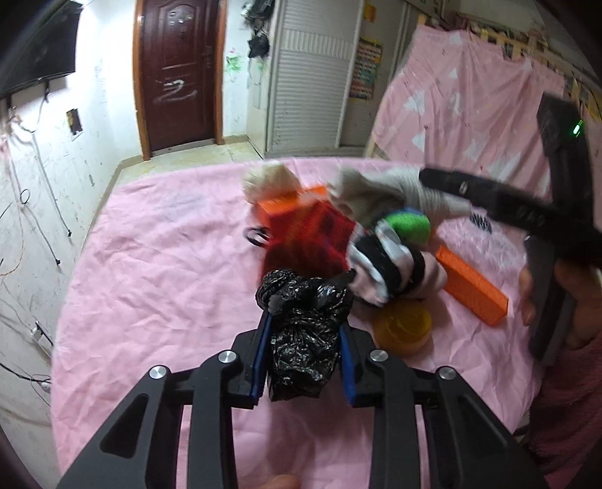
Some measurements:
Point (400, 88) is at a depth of 123.6 cm.
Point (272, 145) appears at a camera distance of 190.6 cm.
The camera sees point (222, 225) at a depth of 20.1 cm.
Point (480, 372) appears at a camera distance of 12.3 cm.
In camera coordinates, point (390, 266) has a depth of 10.5 cm.
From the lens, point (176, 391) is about 6.1 cm away.
